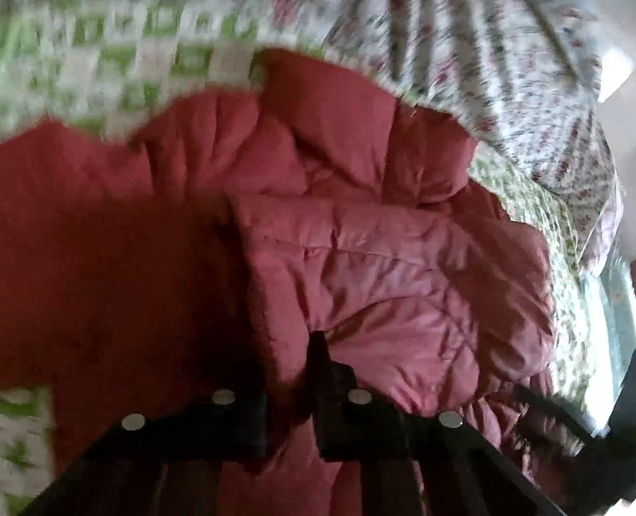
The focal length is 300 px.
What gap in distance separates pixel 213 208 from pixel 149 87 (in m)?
0.176

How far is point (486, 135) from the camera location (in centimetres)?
43.6

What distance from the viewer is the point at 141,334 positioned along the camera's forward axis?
11.8cm

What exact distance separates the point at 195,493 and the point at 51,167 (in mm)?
173

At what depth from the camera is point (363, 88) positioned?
0.802 ft

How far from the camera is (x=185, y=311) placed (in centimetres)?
12.8

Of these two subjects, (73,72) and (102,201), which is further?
(73,72)

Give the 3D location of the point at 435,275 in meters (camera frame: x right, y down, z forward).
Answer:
(0.092, 0.013, 0.218)

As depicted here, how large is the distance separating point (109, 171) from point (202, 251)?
0.076 metres

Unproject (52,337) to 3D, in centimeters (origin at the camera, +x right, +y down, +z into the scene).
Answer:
(-13.2, 4.0, 10.0)

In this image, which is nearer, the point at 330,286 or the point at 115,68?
the point at 330,286

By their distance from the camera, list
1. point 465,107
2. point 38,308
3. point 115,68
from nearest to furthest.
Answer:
point 38,308 < point 115,68 < point 465,107

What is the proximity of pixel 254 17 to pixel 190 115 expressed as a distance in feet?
0.555

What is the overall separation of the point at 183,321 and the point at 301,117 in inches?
7.07

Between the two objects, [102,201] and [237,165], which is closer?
[102,201]

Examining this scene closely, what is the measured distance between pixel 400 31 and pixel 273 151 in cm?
24.8

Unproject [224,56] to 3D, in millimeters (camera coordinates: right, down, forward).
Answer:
(-88, -204, 238)

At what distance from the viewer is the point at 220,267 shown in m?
0.138

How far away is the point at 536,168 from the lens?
0.541 metres

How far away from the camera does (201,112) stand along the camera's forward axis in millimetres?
179

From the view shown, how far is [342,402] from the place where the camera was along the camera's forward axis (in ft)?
0.261

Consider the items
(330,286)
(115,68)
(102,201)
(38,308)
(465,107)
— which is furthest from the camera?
(465,107)

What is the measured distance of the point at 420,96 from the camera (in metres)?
0.368
